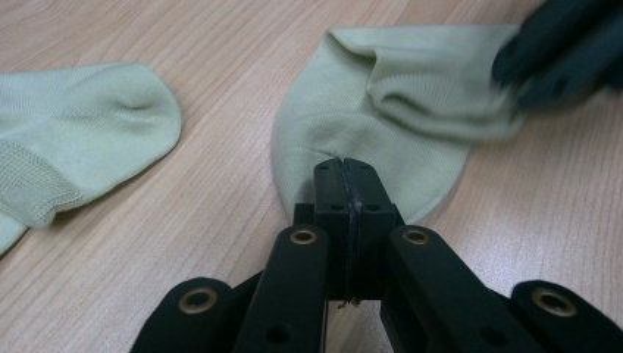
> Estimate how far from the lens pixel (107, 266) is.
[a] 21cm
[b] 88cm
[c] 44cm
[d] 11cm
d
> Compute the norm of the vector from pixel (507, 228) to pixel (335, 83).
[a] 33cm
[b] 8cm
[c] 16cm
b
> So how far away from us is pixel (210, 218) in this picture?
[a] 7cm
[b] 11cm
b
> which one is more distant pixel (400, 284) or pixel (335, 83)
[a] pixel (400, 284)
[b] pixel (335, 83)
b
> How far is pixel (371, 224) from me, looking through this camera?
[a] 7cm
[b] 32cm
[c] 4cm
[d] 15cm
a
